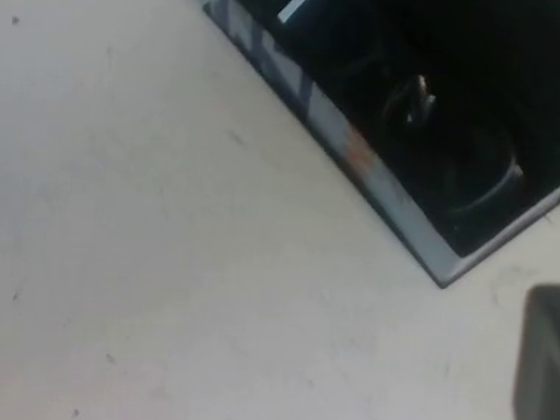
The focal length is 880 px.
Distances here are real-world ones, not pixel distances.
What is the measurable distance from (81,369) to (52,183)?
81 mm

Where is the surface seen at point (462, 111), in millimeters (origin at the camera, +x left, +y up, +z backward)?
(-72, 39, -354)

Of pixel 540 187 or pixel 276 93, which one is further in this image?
pixel 276 93

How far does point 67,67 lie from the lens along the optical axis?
0.398m

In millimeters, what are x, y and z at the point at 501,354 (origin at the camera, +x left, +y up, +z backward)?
(-88, -57, -360)

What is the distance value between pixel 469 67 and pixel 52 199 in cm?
18.2

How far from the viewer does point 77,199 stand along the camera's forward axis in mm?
376

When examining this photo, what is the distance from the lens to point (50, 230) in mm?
370

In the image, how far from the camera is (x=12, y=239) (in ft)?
1.209

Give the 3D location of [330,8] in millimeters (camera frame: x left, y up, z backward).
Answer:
(-21, 85, -373)

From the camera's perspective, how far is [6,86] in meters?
0.393

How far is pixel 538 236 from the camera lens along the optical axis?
37.8 centimetres

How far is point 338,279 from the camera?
36.8 centimetres

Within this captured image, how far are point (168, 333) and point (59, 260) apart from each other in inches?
2.19

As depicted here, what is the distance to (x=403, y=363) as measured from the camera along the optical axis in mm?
357

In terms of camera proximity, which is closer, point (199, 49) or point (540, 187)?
point (540, 187)

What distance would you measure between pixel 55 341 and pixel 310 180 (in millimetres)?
125

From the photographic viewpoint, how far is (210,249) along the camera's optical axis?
370mm

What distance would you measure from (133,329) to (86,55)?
5.11 inches

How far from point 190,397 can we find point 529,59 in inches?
7.50

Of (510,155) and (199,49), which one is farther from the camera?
(199,49)
